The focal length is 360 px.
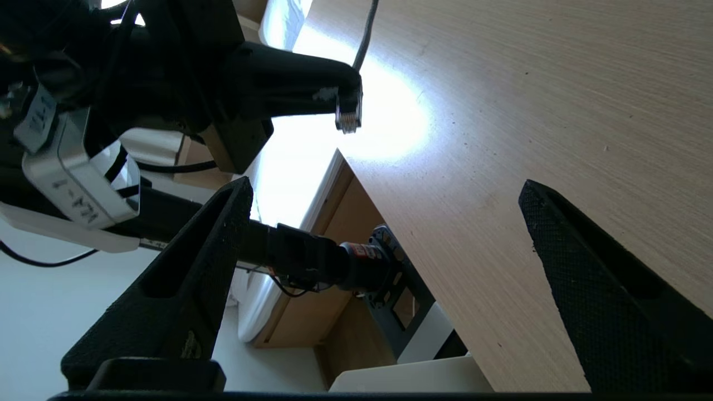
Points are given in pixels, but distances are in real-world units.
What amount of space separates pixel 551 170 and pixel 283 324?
1.462m

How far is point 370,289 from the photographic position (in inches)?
24.57

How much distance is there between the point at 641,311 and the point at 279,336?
1.704m

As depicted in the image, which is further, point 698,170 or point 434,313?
point 434,313

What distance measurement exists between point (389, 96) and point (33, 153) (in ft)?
1.692

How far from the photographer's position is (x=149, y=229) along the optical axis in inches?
15.21

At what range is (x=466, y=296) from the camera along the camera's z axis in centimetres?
38.2

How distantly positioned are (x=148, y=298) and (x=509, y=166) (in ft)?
1.181

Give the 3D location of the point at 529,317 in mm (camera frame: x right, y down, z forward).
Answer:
(155, 104, 318)

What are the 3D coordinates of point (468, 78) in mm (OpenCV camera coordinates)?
(139, -154, 444)

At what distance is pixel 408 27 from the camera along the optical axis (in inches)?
23.08

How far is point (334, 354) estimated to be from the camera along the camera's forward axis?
1660 millimetres

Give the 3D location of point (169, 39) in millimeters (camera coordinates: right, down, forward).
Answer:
(-94, -81, 177)

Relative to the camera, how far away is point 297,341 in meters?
1.677

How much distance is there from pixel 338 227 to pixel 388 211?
59.2 cm

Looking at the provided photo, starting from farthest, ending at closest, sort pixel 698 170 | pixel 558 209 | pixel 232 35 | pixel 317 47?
pixel 317 47, pixel 698 170, pixel 232 35, pixel 558 209

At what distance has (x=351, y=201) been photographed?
1083 millimetres

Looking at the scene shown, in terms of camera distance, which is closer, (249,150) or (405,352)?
(249,150)

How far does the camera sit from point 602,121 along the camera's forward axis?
0.962 feet

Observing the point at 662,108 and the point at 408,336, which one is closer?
the point at 662,108

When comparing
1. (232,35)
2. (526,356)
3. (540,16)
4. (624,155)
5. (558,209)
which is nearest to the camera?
(558,209)

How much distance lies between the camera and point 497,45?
0.411 m

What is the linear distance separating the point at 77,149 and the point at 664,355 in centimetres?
19.6
